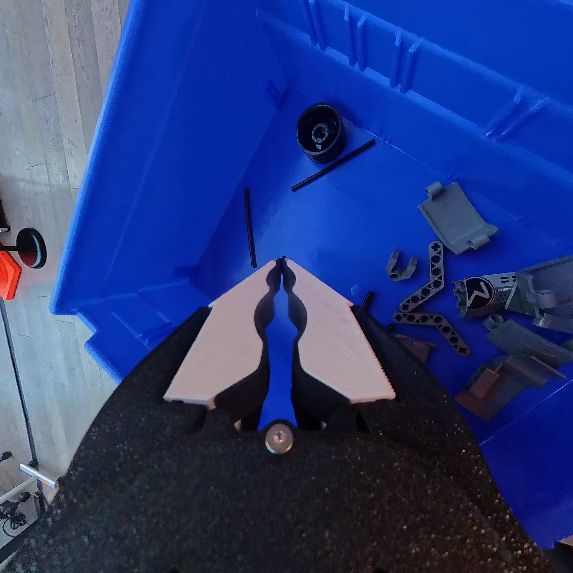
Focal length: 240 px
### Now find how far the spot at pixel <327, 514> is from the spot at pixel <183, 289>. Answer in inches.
roughly 8.3 in

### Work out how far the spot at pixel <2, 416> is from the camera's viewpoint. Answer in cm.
Depth: 202.1 cm.

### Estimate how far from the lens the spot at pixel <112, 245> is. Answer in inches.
Approximately 5.9 in.

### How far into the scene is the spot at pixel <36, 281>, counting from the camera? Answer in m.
It's about 1.536 m away.

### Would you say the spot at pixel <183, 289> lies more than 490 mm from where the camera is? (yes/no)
no

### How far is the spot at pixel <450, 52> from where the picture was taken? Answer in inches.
It's 3.3 in away.

